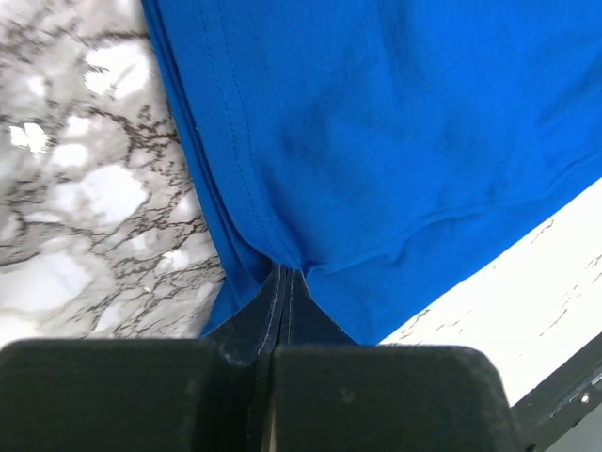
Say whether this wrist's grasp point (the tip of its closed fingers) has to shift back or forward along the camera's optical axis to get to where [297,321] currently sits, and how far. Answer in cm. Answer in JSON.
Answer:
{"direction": "back", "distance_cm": 5.8}

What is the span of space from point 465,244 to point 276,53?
0.13 m

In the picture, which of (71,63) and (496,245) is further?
(496,245)

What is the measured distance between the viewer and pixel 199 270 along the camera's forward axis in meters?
0.16

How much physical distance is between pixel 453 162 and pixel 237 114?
0.10 meters

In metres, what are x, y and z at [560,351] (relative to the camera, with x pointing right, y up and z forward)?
(0.222, -0.105, 0.315)

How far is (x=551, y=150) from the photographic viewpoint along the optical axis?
18.8cm

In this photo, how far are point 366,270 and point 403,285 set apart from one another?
2.2 cm

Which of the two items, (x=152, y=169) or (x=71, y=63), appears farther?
(x=152, y=169)

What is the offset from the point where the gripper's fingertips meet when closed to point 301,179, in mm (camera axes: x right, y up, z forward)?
(6, 39, 0)

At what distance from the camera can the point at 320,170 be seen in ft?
0.49

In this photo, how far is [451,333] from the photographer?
0.25 metres

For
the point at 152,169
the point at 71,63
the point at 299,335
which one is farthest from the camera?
the point at 152,169

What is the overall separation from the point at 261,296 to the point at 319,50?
0.293 feet

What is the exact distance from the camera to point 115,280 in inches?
5.89

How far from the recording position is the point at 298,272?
0.14 meters

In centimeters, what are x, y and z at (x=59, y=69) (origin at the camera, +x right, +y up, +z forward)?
(-7.6, 5.0, 11.4)

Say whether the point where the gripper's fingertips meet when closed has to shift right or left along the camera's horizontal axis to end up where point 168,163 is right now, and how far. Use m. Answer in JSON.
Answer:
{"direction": "left", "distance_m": 0.044}

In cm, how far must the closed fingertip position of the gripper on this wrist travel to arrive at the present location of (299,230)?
2.1

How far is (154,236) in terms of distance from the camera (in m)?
0.15

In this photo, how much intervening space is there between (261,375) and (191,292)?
5.05 inches

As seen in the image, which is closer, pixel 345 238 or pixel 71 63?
pixel 71 63

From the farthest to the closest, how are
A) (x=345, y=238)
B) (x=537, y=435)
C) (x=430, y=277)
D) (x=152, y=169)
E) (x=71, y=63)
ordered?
(x=537, y=435), (x=430, y=277), (x=345, y=238), (x=152, y=169), (x=71, y=63)

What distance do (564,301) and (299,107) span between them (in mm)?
268

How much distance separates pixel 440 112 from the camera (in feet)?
0.50

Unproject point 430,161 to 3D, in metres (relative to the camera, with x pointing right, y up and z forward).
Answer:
(0.056, 0.030, 0.162)

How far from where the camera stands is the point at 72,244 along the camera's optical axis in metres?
0.14
